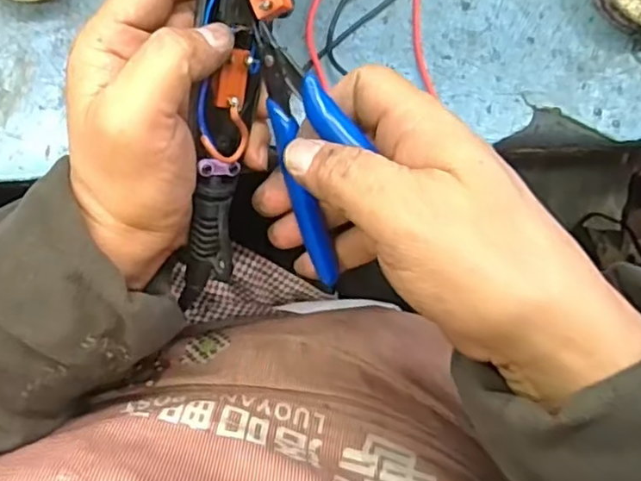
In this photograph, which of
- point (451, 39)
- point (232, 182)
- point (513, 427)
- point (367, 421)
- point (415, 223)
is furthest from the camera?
point (451, 39)

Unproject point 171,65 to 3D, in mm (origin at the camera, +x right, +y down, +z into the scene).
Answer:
(-59, -70, 244)

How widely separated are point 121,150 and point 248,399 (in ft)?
0.482

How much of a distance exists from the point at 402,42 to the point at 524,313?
8.28 inches

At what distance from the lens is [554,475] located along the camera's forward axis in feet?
0.853

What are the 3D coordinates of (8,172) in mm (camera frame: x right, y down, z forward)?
(-178, -39, 350)

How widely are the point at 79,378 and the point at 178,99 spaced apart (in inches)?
5.45

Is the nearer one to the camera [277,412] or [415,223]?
[415,223]

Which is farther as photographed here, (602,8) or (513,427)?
(602,8)

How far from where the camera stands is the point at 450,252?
0.220m

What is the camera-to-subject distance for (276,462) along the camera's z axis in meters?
0.293

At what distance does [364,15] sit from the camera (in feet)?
1.239

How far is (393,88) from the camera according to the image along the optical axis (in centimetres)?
26.0

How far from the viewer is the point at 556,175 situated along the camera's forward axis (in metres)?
0.911

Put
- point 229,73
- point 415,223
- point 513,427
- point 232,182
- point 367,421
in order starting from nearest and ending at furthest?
point 415,223
point 513,427
point 229,73
point 232,182
point 367,421

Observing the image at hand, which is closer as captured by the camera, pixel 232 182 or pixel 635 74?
pixel 232 182

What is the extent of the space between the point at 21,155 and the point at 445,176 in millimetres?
250

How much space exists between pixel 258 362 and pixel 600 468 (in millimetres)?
175

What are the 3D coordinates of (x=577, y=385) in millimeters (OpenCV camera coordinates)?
(88, 48, 237)

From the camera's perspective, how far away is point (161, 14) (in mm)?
278

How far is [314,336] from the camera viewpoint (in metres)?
0.378

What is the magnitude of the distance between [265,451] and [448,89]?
22.2 cm

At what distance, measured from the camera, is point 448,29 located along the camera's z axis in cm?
38.2
